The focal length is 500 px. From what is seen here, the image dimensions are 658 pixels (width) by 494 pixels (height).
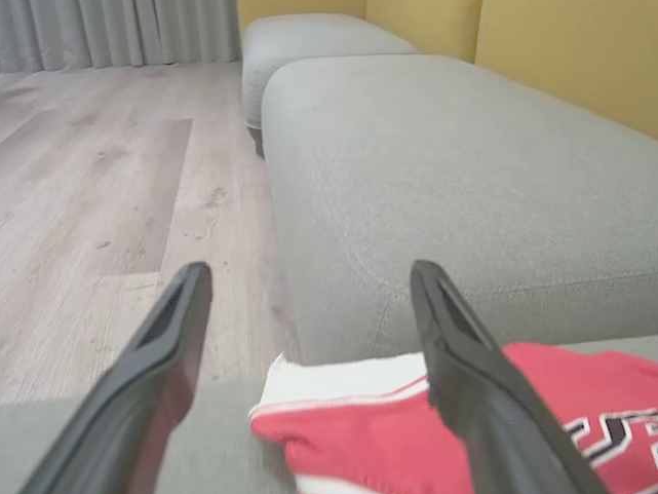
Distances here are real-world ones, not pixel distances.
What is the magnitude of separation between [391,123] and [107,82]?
8.149 feet

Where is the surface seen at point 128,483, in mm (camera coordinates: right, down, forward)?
(-26, 31, 64)

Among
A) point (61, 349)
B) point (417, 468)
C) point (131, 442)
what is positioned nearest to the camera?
point (131, 442)

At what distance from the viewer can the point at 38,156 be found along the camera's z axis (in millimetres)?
1708

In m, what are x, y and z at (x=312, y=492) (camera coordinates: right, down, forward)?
(-0.007, 0.104, 0.213)

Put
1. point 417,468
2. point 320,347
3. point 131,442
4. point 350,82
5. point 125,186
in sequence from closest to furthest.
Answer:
point 131,442 < point 417,468 < point 320,347 < point 350,82 < point 125,186

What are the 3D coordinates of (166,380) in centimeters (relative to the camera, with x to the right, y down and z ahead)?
(-2.5, 2.1, 7.7)

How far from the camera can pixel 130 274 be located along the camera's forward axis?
41.77 inches

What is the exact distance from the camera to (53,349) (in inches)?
33.54

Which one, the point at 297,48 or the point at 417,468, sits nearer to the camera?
the point at 417,468

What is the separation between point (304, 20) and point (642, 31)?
1528mm

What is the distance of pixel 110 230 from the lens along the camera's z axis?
123.6 cm

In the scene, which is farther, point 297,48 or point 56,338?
point 297,48

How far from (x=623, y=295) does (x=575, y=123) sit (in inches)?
15.68

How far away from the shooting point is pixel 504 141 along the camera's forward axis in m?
0.681

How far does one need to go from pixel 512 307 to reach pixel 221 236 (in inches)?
34.53

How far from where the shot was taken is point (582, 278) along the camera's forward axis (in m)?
0.461

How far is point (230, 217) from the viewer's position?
1.300 m

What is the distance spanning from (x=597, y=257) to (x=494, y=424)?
462mm

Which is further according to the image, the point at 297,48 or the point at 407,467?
the point at 297,48

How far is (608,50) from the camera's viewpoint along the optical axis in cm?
91.5

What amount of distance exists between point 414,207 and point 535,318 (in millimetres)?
163

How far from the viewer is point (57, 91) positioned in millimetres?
2558
